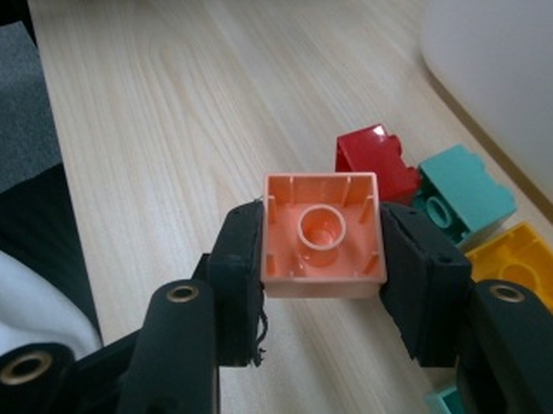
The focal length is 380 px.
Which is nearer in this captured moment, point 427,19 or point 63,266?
point 427,19

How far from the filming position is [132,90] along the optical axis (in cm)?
21.1

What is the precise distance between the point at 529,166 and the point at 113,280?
7.00 inches

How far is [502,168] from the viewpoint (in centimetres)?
16.5

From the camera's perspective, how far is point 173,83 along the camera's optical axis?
210mm

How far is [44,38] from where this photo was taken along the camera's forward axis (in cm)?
24.0

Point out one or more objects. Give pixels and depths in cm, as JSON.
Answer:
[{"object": "orange brick", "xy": [320, 235], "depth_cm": 10.9}]

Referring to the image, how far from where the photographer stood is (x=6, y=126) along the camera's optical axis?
1.05m

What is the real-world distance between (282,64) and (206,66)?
44mm

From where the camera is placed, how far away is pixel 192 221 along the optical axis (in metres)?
0.17

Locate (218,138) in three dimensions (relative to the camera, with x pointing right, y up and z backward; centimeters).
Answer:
(-2.9, 3.4, -18.9)

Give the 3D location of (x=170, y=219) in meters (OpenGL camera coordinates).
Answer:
(-0.048, -0.006, -0.171)

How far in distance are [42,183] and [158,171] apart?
164mm

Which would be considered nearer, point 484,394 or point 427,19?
point 484,394

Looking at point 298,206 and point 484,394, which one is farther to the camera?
point 298,206

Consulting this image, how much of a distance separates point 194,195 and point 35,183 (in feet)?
0.63

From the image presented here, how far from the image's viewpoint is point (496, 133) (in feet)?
0.51

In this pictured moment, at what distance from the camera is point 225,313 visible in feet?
0.24
